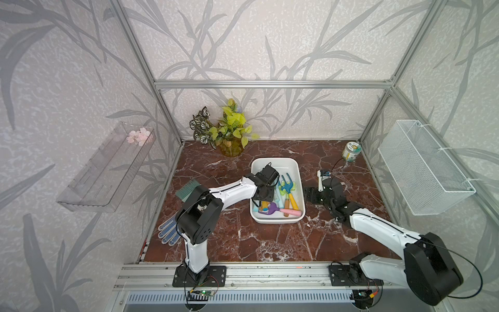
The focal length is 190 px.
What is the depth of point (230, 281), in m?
0.740
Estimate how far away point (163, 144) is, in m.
1.094
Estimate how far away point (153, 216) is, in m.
0.958
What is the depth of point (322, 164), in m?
1.106
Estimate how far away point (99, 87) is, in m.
0.672
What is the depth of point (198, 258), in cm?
59.2
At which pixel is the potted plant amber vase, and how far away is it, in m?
(229, 136), 1.015 m
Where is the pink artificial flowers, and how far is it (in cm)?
(139, 137), 78.2 cm
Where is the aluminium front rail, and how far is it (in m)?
(129, 276), 0.763 m
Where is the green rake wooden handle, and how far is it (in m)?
(283, 190), 0.971 m
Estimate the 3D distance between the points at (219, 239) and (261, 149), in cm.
56.6
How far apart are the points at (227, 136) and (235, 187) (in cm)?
48.9
